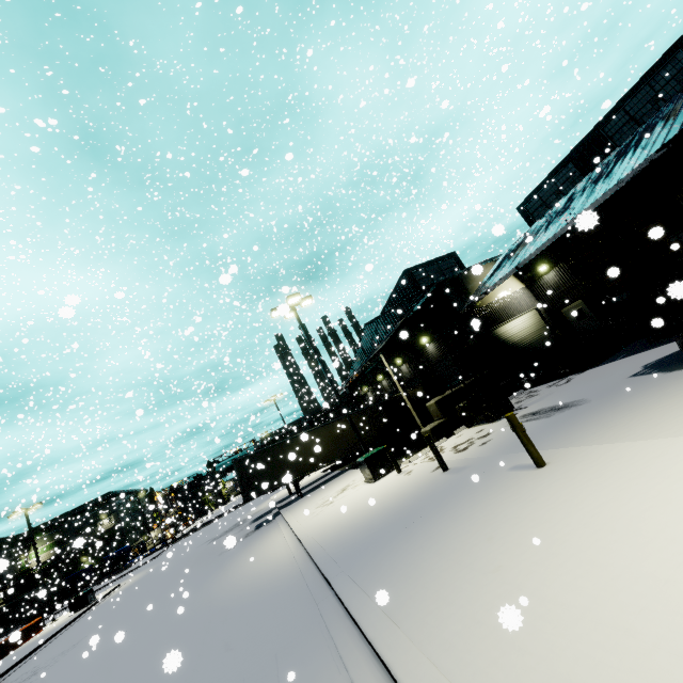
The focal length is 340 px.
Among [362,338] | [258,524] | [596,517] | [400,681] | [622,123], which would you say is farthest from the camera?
[362,338]

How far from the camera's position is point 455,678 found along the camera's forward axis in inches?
126

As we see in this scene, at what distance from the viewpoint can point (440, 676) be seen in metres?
3.26

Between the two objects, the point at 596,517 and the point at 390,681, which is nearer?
the point at 390,681

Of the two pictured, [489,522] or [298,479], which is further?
[298,479]

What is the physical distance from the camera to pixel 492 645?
3.32 m

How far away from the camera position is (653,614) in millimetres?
2789

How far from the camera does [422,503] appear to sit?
868cm

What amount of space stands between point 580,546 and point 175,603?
1562 centimetres

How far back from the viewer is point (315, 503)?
58.1 ft

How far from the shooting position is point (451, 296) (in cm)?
2106

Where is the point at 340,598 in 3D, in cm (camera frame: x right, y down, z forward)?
(-1, 446, 593)

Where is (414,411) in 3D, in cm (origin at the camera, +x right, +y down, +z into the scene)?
(384, 367, 1795)

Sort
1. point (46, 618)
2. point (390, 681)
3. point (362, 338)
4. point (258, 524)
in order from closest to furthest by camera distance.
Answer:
1. point (390, 681)
2. point (258, 524)
3. point (362, 338)
4. point (46, 618)

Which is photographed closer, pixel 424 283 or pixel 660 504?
pixel 660 504

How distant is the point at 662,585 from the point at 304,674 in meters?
4.66

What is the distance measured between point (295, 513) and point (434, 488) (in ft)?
36.0

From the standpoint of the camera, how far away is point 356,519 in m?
10.5

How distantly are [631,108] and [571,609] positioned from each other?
79.0 feet

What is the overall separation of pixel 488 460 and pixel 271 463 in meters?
17.0

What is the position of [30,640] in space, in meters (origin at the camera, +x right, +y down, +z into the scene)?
(-22.79, 21.93, 25.02)

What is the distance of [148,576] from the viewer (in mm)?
27719

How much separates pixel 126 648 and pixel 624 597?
14584 mm
